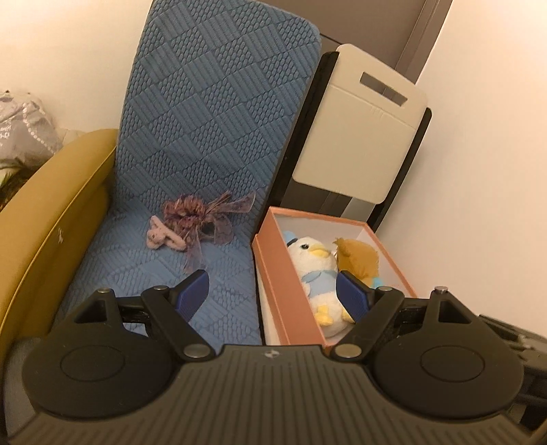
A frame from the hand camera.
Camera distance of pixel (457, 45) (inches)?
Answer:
20.7 inches.
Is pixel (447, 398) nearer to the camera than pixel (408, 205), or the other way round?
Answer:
Pixel (447, 398).
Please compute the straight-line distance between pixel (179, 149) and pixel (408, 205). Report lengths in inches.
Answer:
26.9 inches.
